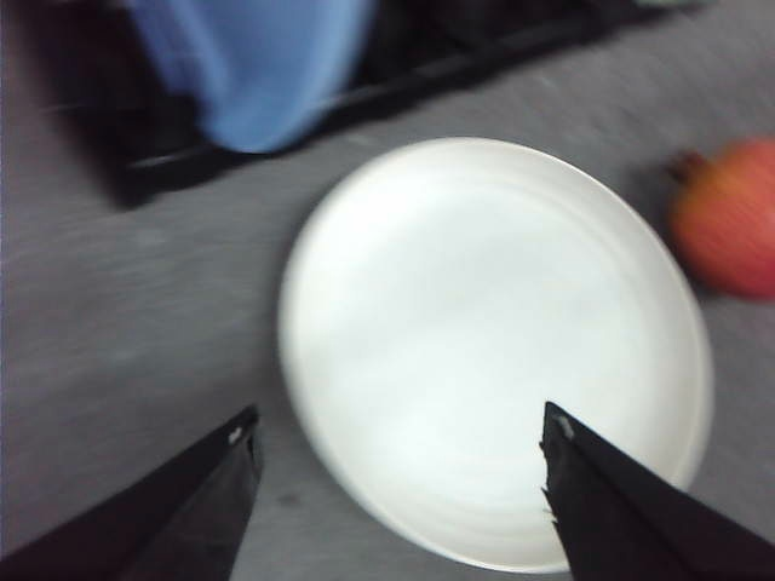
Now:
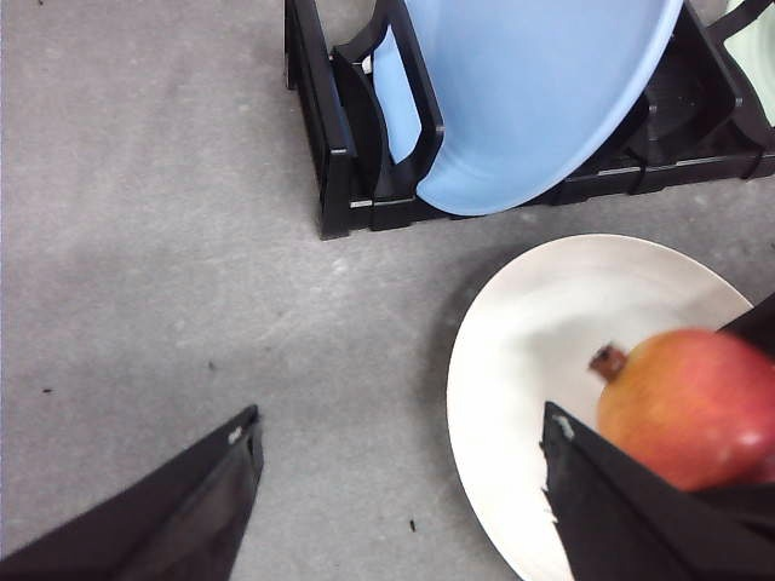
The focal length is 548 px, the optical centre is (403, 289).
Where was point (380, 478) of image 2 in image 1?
hidden
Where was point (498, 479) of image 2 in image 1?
[366, 433]
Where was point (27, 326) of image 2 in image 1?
out of view
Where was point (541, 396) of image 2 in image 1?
[405, 334]
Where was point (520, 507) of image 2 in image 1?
[393, 456]
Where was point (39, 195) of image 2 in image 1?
out of view
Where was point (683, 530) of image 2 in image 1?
on the gripper
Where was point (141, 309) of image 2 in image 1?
out of view
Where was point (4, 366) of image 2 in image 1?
out of view
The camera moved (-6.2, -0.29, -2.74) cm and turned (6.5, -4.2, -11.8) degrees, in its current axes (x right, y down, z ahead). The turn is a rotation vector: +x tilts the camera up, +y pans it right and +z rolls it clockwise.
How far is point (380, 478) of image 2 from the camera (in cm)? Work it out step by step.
Same point in image 1: hidden, so can't triangulate
Estimated depth ≈ 27.3 cm
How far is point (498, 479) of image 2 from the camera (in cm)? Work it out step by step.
Same point in image 1: (366, 433)
Lens distortion: small
Without the rotation = (366, 433) rotated by (-6.5, 4.2, 11.8) degrees = (369, 494)
Shift in x = 369 - 498 = -129 px
Pixels from centre = 369 - 403 = -34 px
Depth = (focal length * move right - pixels from centre * move ahead) / shift = (548 * (-6.2) - (-34) * (-2.74)) / (-129) = (-3397.6 - 93.16) / (-129) = -3490.76 / (-129) = 27.1 cm
